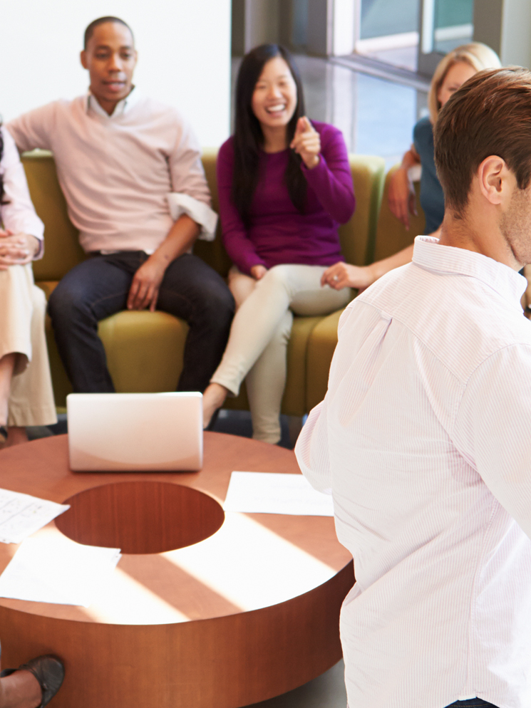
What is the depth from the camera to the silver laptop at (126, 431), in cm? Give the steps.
Edges: (67, 430), (203, 430)
Real size across the view: about 32.9 cm
Size in the image = 203 - 67 = 136 px
Focal length: about 1150 px
Depth = focal length * real size / size in the image = 1150 * 32.9 / 136 = 278.2 cm
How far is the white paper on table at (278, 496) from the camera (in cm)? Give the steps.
Edges: (227, 492), (331, 497)
Real size across the view: about 24.5 cm
Size in the image = sqrt((331 - 227)^2 + (497 - 492)^2) = 104 px
Depth = focal length * real size / size in the image = 1150 * 24.5 / 104 = 270.9 cm
